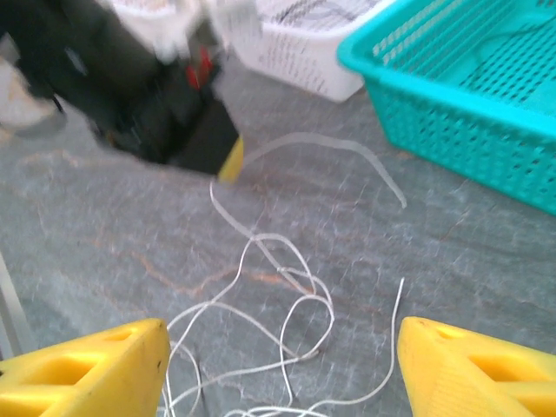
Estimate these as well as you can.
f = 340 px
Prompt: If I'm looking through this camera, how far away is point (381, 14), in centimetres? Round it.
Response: Estimated at 30 cm.

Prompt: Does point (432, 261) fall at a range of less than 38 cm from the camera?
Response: Yes

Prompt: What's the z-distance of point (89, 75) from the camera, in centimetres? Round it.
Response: 17 cm, roughly.

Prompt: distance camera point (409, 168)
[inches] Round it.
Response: Roughly 13 in from the viewpoint.

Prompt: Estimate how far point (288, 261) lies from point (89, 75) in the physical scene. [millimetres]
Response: About 193 mm, straight-line.

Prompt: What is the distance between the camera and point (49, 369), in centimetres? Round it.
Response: 7 cm or so.

